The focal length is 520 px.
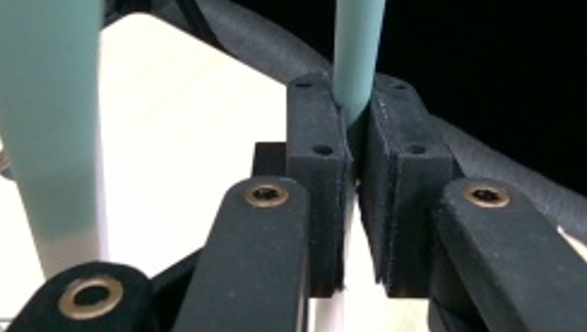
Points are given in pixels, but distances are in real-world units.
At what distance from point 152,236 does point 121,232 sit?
0.085 feet

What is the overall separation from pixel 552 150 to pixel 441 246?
4.573 feet

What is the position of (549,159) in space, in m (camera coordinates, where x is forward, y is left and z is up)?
(1.339, -0.670, 0.016)

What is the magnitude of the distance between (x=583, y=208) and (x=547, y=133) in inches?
11.63

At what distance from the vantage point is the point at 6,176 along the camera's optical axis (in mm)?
456

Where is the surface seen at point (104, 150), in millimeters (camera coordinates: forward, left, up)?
(496, 177, 16)

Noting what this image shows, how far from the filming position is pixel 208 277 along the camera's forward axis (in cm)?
6.2

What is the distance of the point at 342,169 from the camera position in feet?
0.278

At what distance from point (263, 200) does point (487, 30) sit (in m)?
1.245

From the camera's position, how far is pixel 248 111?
0.572 metres

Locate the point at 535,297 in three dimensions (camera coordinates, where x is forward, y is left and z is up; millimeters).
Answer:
(58, -27, -14)

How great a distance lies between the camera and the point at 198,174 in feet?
1.648

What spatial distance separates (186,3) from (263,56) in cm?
28.7

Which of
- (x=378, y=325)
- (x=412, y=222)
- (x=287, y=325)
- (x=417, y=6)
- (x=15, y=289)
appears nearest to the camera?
(x=287, y=325)

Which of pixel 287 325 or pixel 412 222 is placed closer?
pixel 287 325

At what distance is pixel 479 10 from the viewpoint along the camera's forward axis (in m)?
1.168

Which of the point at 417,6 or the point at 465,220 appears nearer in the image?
the point at 465,220

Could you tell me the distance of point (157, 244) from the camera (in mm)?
446

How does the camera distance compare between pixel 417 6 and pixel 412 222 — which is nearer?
pixel 412 222

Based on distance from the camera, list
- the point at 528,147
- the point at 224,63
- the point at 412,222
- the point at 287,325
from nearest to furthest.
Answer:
the point at 287,325
the point at 412,222
the point at 224,63
the point at 528,147

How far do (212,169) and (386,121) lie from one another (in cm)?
42.9

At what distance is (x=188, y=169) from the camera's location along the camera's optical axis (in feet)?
1.654

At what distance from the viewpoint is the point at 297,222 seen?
0.072 metres
